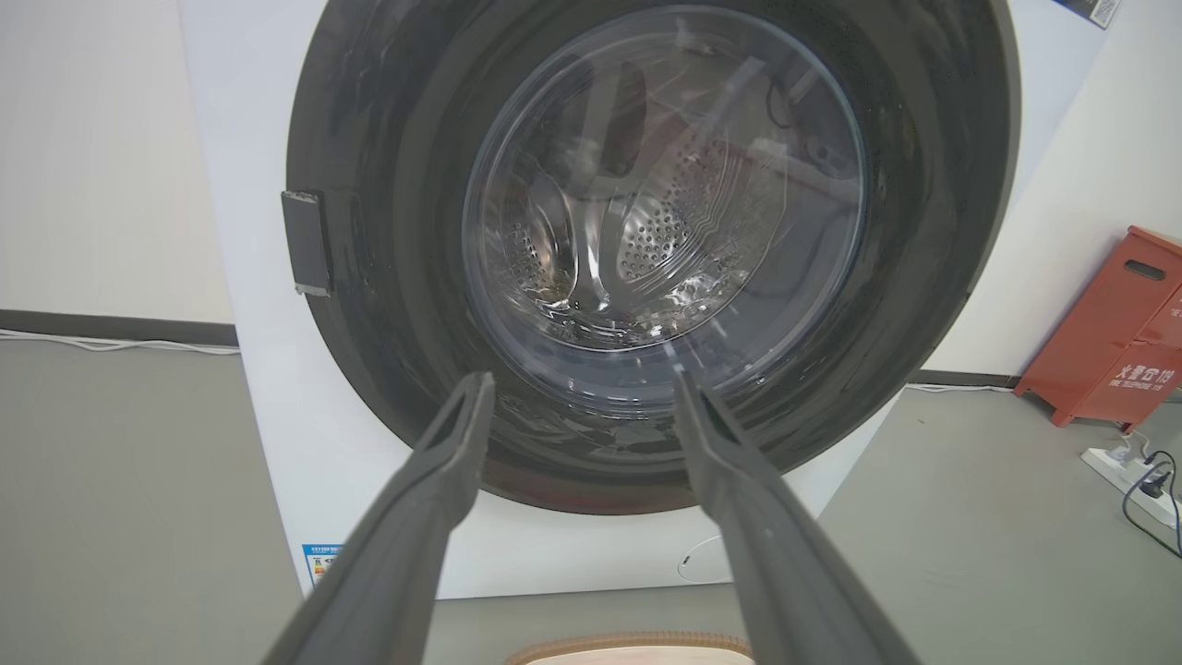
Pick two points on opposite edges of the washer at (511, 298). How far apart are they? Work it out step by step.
True span ≈ 53.9 cm
Edge pixels: (232, 298), (965, 298)
Apparent span = 965 - 232 = 733 px
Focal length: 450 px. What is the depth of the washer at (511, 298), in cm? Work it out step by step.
Distance = focal length * true span / apparent span = 450 * 53.9 / 733 = 33.1 cm
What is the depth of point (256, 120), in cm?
24.5
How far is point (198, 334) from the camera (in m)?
0.853
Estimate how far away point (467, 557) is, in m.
0.473
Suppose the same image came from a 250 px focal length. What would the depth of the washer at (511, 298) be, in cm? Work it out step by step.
Distance = focal length * true span / apparent span = 250 * 53.9 / 733 = 18.4 cm
